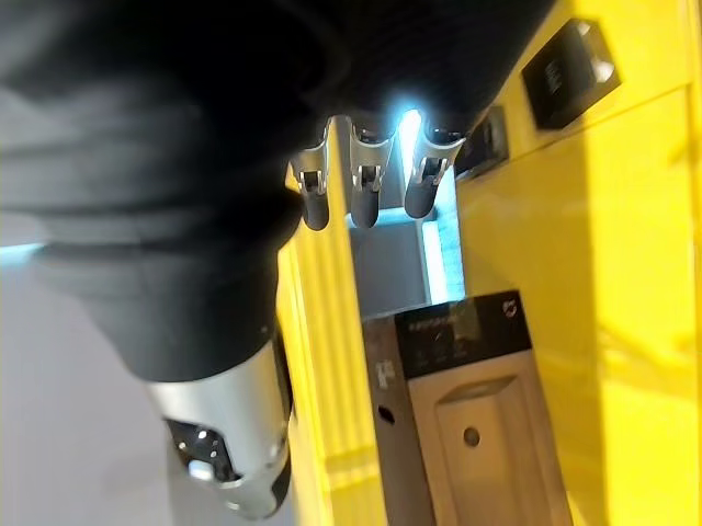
### How much farther than the surface at 271,297 is the surface at 360,172 from the camera?
[A] 51 millimetres
[B] 32 millimetres
A

### How far are the surface at 671,296 and the surface at 267,414 from each other?
[A] 179 millimetres
[B] 492 millimetres
[C] 297 millimetres
[D] 108 millimetres
B

### how far away is the surface at 267,414 from the camera in this shot
[A] 208 millimetres
[B] 117 millimetres
B

### Say the depth of the surface at 542,502.
[A] 580 millimetres
[B] 851 millimetres
A

### Where along the depth axis is the surface at 223,169, counting from the camera?
[A] 110 millimetres
[B] 50 millimetres
B

### Give the depth of the surface at 671,296 relative to the camera.
[A] 591 millimetres
[B] 387 millimetres
B

### Estimate depth: the surface at 531,60.
[A] 129 millimetres
[B] 255 millimetres
[C] 504 millimetres
C

